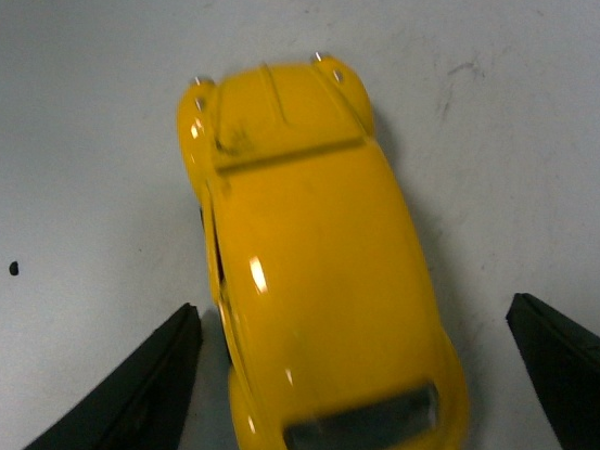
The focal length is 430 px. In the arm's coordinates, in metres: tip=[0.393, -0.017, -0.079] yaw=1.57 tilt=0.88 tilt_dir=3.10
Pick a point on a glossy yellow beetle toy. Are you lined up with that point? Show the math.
Glossy yellow beetle toy: pixel (317, 275)
Going straight down, the gripper lands at: (334, 312)
Error right in the image ≈ -0.006 m
Error up in the image ≈ 0.004 m
Image right, in the arm's axes = (cos(yaw), sin(yaw)) = (cos(1.57), sin(1.57)) = (0.001, 1.000)
Image up, in the arm's axes = (-sin(yaw), cos(yaw)) = (-1.000, 0.001)
Move = error right * image right + error up * image up = -0.006 * (0.001, 1.000) + 0.004 * (-1.000, 0.001) = (-0.004, -0.006) m
New position = tip + move = (0.393, -0.017) + (-0.004, -0.006) = (0.389, -0.023) m
Distance to move = sqrt((-0.004)^2 + (-0.006)^2) = 0.007 m
Lined up (within 0.02 m)? 0.007 < 0.02, so yes
